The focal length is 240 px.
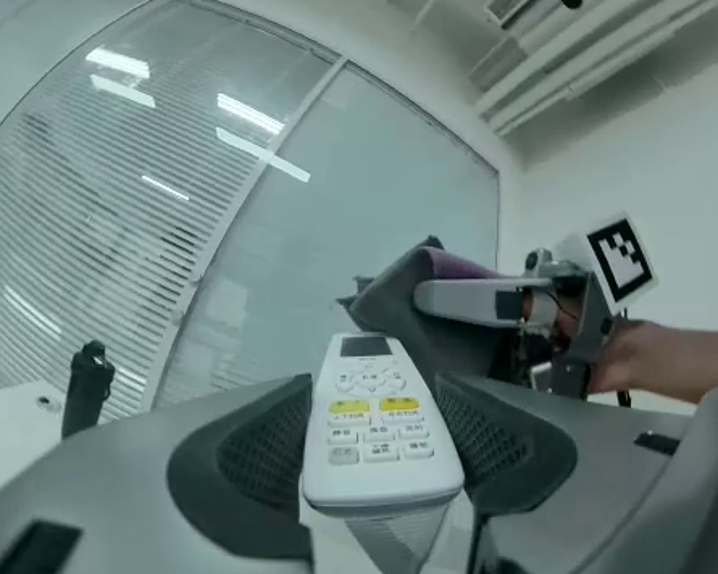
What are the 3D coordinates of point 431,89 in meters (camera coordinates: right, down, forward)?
(0.409, -1.124, 1.093)

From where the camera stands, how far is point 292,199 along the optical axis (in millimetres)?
731

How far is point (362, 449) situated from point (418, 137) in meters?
1.241

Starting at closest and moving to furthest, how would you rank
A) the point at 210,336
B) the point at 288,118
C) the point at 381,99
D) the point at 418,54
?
the point at 210,336
the point at 288,118
the point at 381,99
the point at 418,54

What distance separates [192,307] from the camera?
1.904 ft

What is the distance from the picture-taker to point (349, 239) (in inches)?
31.24

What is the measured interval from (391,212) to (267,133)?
20.86 inches

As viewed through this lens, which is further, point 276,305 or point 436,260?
point 276,305

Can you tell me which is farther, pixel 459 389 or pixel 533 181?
pixel 533 181

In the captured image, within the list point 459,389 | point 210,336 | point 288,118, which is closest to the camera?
point 459,389

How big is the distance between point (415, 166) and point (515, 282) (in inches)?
38.58

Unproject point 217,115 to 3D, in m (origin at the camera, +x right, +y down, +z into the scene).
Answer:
(-0.492, -0.571, 0.646)

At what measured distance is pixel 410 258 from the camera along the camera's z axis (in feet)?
0.594

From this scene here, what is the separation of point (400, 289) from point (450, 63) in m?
1.988

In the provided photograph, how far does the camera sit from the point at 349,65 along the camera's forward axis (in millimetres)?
901

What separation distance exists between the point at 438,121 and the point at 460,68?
795mm

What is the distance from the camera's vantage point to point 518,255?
1.172m

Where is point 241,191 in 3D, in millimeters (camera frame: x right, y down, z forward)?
(-355, -281, 655)

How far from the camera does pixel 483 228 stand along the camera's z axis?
1.098 m

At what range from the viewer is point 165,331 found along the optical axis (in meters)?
0.536

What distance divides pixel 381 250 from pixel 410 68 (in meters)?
1.153

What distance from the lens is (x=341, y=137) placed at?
835 mm

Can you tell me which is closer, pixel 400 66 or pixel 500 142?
pixel 400 66
